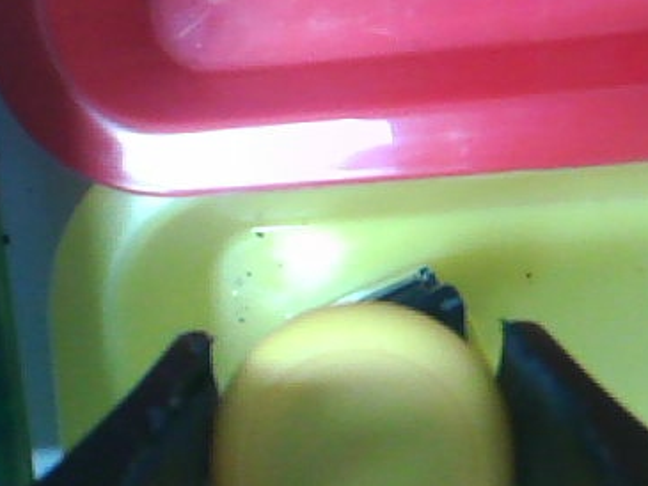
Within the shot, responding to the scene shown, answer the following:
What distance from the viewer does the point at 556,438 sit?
8.9cm

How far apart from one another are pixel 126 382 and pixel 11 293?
0.123ft

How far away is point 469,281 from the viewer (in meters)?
0.188

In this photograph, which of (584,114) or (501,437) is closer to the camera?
(501,437)

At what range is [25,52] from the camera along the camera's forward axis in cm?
16.2

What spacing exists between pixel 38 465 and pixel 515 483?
0.101m

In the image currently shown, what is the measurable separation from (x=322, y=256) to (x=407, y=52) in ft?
0.157

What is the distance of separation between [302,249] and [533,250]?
4.9cm

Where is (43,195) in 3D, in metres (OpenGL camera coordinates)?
(-0.053, 0.009, -0.169)

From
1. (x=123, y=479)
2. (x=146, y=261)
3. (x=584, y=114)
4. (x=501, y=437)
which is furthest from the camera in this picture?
(x=146, y=261)

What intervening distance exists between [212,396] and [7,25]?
0.093 metres

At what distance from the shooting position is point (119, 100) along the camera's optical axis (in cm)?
16.6

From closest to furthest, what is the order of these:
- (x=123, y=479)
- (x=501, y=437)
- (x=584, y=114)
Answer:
(x=123, y=479) → (x=501, y=437) → (x=584, y=114)

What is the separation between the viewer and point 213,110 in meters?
0.164

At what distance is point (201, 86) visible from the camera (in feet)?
0.587

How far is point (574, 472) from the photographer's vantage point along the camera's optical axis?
0.277 feet

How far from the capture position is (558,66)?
160 mm

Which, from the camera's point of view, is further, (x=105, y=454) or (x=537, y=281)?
(x=537, y=281)

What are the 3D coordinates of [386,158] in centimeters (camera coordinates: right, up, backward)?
(1.1, 1.5, -15.4)

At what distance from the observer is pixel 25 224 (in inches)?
6.70

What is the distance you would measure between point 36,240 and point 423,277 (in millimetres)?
78

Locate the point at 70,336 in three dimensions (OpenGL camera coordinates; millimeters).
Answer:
(-48, -18, -172)

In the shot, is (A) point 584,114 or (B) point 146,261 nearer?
(A) point 584,114
